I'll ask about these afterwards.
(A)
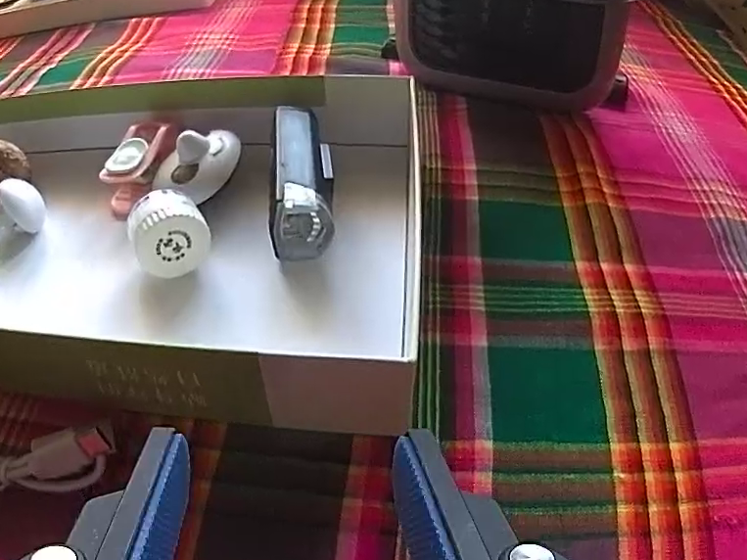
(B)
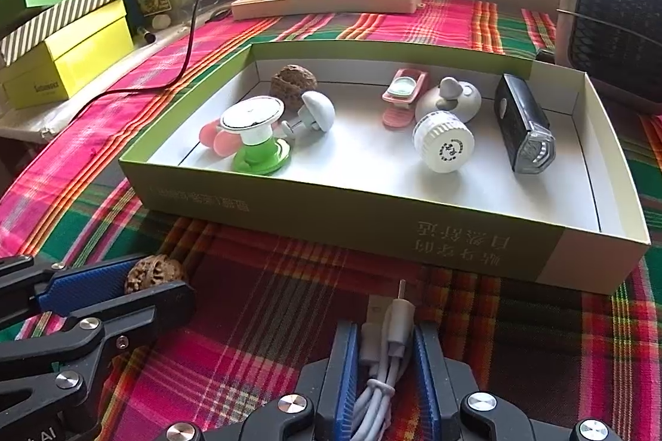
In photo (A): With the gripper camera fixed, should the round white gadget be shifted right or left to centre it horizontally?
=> Right
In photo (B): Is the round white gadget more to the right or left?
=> Right
